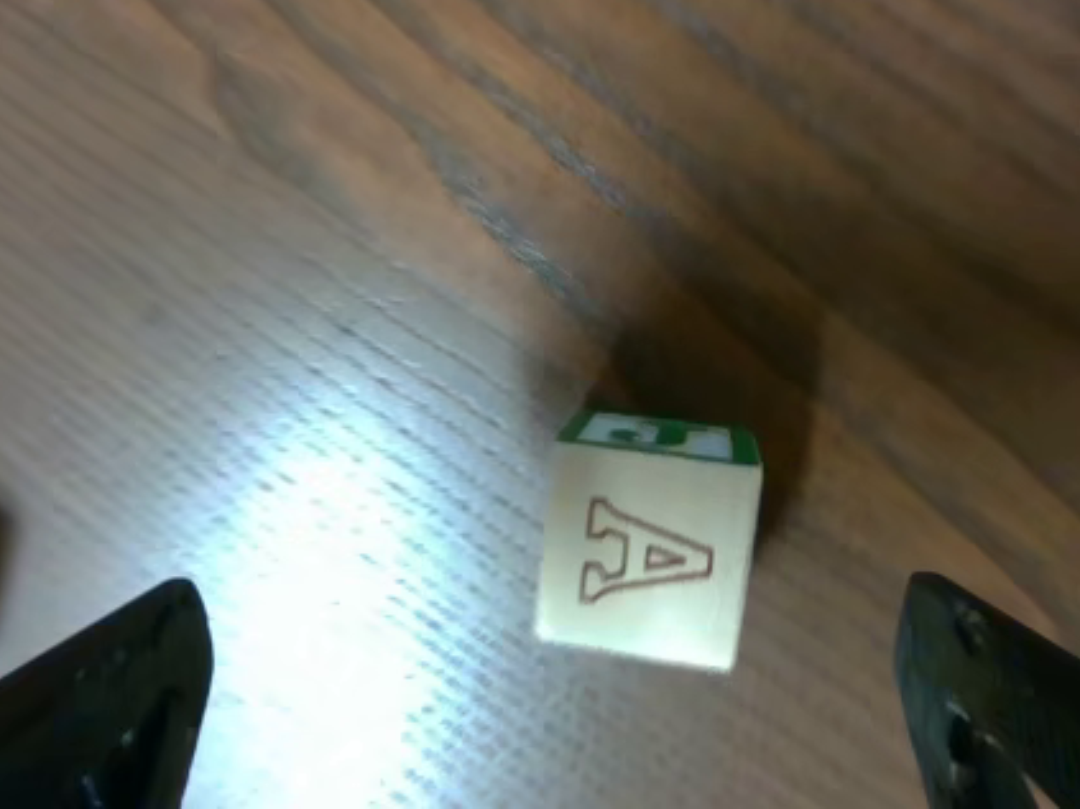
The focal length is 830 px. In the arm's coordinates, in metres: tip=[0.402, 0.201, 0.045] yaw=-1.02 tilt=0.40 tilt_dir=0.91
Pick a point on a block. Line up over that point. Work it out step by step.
Block: at (654, 478)
Spot straight below the gripper: (562, 575)
Gap right in the picture ≈ 0.013 m
Gap up in the picture ≈ 0.015 m
Picture right, in the arm's axes = (cos(yaw), sin(yaw)) = (cos(-1.02), sin(-1.02)) = (0.523, -0.852)
Picture up, in the arm's axes = (-sin(yaw), cos(yaw)) = (0.852, 0.523)
Move = gap right · picture right + gap up · picture up = 0.013 · (0.523, -0.852) + 0.015 · (0.852, 0.523) = (0.020, -0.003) m
Goal = tip + move = (0.402, 0.201) + (0.020, -0.003) = (0.422, 0.198) m
Distance to move = √(0.020² + (-0.003)²) = 0.02022 m
Lined up already (within 0.02 m)? 0.02022 ≥ 0.02, so no
